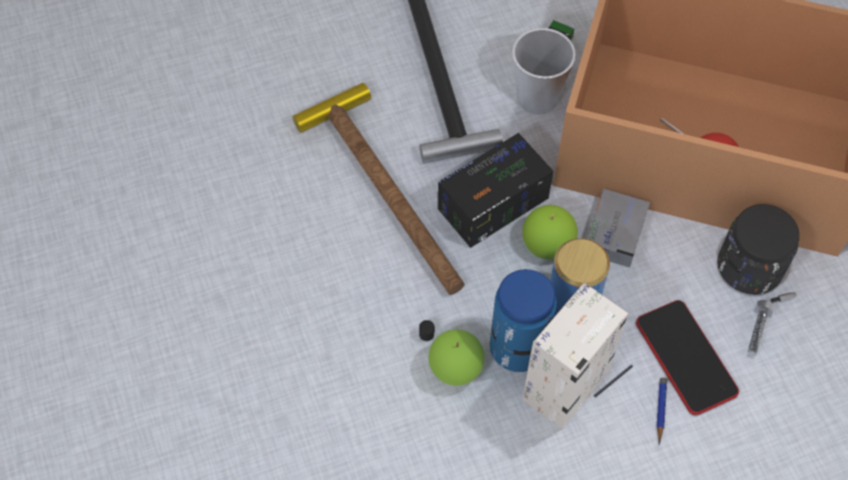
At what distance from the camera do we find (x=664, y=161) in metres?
1.530

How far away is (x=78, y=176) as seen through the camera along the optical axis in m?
1.656

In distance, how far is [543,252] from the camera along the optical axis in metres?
1.555

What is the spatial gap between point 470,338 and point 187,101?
0.551 meters

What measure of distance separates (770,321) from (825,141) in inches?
11.55

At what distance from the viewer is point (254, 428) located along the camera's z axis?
1.480 m

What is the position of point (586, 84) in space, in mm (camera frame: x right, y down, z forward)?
(220, -210, 1665)

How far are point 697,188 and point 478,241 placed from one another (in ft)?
0.940

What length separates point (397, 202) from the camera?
160.8 centimetres

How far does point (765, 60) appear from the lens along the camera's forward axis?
1.695m

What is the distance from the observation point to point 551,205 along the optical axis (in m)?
1.570

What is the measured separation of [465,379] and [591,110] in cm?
45.8

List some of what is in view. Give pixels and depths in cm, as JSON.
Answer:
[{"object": "box", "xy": [618, 225], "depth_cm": 158.5}, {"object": "cap", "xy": [426, 330], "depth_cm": 152.1}]

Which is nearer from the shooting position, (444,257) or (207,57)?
(444,257)

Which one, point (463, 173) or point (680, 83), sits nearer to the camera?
point (463, 173)

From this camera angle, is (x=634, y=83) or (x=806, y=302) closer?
(x=806, y=302)

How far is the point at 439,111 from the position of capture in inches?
67.33

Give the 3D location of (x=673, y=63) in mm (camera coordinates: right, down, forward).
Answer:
(354, -251, 1749)
